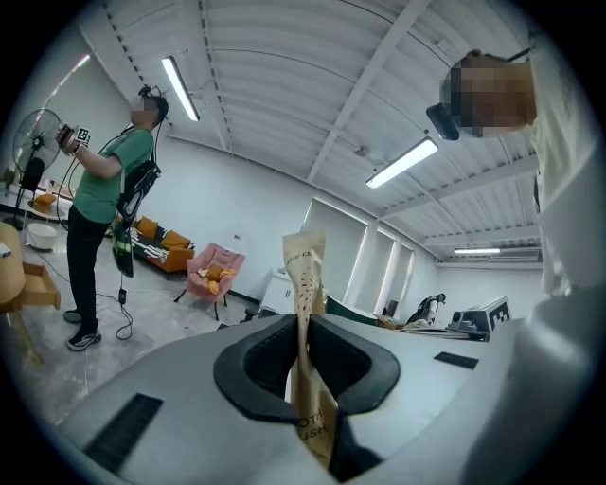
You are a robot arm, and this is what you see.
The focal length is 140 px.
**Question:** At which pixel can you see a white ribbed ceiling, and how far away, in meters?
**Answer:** (283, 114), 1.66 metres

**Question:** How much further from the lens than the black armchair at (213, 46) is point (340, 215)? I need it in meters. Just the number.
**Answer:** no black armchair in this image

